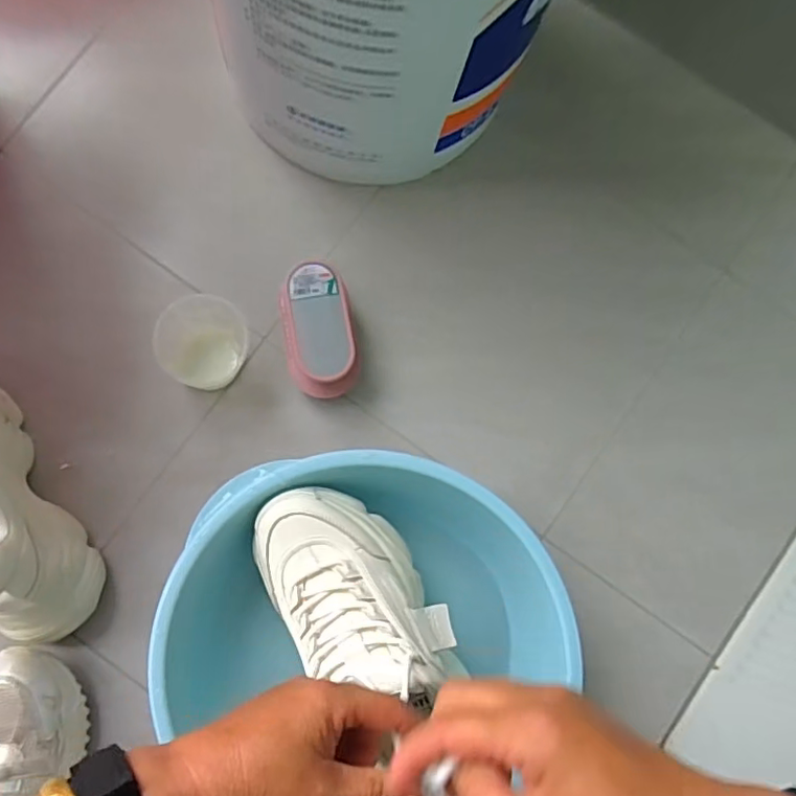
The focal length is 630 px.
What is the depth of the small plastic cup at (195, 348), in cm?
52.9
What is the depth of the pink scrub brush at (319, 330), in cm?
53.2
